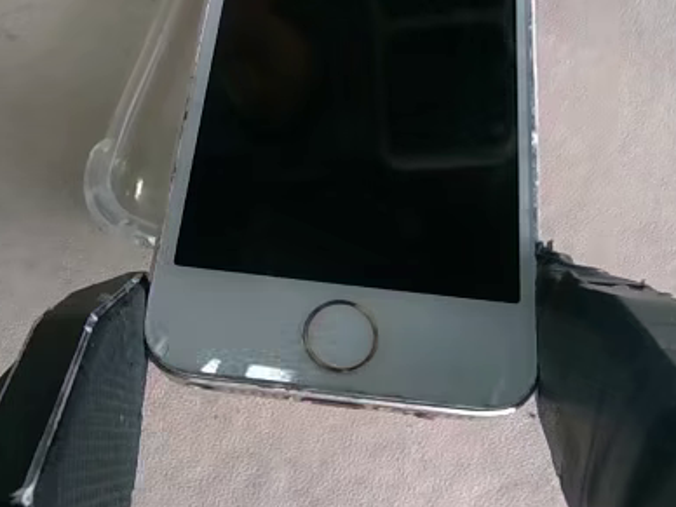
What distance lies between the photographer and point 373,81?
0.108m

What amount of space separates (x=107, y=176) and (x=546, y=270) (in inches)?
2.96

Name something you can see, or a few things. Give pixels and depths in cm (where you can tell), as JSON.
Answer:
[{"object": "clear plastic phone case", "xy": [150, 115]}, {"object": "white smartphone", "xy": [361, 115], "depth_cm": 10.6}]

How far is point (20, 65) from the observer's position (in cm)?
12.2

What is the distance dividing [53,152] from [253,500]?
0.231 ft

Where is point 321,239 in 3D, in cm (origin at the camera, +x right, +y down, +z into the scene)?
(-0.3, -0.2, 9.9)

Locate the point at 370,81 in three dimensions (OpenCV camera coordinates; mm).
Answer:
(5, -27, 108)

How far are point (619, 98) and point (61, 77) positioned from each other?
0.112 meters

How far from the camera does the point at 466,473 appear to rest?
0.123 meters

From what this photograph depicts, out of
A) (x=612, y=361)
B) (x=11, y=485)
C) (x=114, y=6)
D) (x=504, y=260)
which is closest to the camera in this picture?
(x=11, y=485)

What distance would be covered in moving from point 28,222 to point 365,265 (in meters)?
0.061

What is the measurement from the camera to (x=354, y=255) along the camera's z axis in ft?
0.323

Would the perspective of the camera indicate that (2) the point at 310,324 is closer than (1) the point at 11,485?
No

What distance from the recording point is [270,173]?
0.102 meters

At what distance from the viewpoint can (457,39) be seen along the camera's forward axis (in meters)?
0.111

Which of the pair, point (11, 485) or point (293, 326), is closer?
point (11, 485)

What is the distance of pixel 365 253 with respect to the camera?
98mm

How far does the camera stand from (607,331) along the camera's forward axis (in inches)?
3.17
